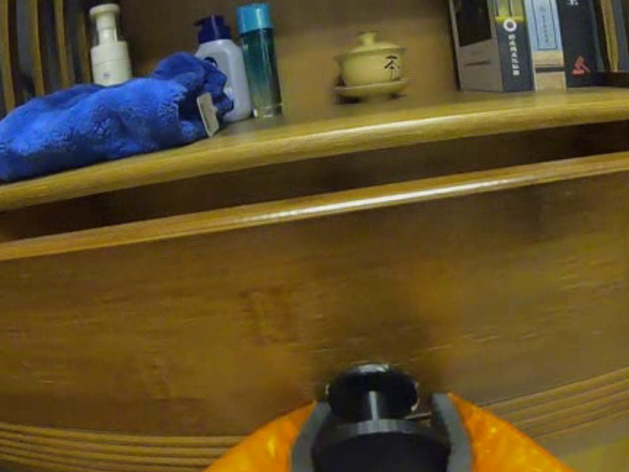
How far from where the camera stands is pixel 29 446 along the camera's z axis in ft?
0.547

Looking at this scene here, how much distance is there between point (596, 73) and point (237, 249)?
43.6 cm

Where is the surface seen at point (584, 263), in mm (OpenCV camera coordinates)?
(86, 11, 137)

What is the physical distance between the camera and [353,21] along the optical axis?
566 mm

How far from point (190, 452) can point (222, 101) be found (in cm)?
38.5

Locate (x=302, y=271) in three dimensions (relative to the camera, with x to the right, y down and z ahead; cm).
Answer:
(-0.4, 1.2, 13.9)

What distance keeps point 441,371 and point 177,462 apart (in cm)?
10.7

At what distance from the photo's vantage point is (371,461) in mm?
111

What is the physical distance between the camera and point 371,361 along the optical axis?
0.483 ft

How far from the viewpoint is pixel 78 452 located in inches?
6.47

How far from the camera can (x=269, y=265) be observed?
0.454 ft

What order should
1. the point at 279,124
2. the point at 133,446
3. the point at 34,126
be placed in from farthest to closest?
1. the point at 279,124
2. the point at 34,126
3. the point at 133,446

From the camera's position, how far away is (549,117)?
0.250 m

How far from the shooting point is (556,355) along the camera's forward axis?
0.483 feet

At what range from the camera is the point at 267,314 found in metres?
0.143

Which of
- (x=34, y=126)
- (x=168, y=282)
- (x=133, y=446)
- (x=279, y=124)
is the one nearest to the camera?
(x=168, y=282)

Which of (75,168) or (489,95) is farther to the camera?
(489,95)

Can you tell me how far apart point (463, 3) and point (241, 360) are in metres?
0.515

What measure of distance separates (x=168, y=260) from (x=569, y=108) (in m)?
0.245

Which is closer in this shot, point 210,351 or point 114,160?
point 210,351

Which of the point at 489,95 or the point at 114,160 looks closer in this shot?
the point at 114,160

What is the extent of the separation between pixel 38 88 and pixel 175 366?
39.8 cm

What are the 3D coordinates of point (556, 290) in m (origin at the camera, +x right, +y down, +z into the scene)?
(0.078, 0.021, 0.139)
